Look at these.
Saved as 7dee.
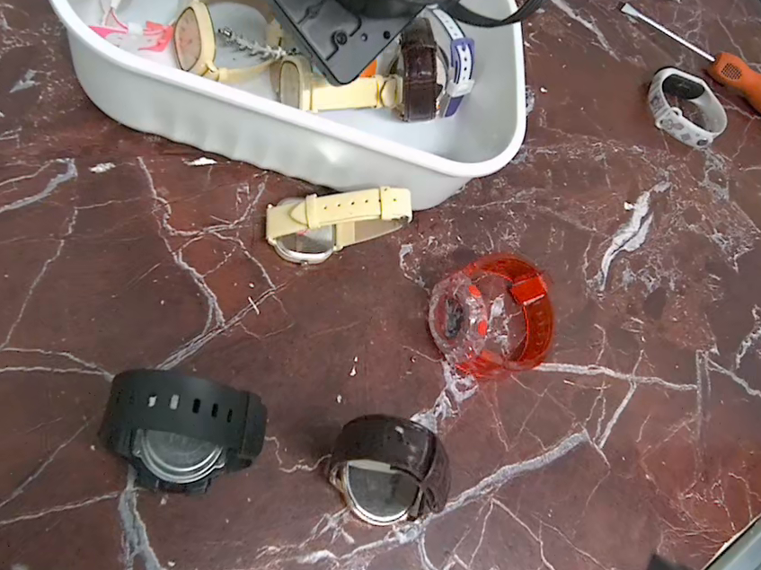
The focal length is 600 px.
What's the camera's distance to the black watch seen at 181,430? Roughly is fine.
21 centimeters

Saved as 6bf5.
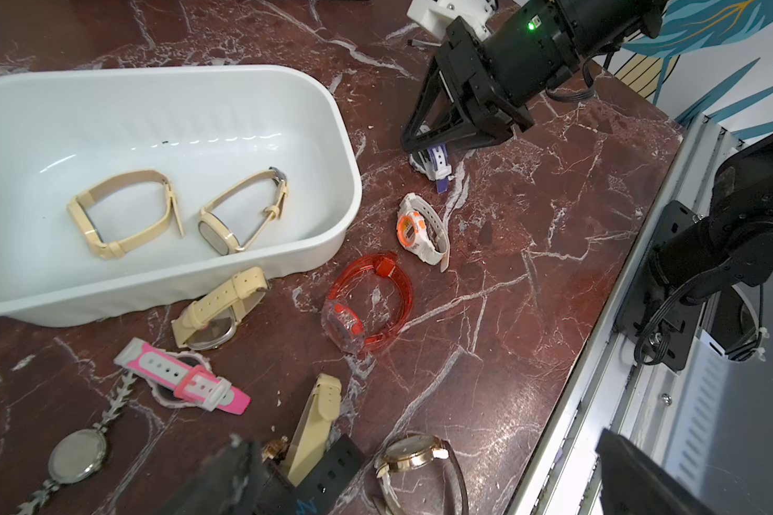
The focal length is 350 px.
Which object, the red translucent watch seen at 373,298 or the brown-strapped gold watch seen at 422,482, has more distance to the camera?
the red translucent watch

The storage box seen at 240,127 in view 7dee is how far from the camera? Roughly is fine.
29 centimeters

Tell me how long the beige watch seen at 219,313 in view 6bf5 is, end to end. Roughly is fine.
8 centimeters

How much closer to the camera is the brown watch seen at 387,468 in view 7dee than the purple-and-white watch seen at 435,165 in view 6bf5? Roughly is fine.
9 centimeters

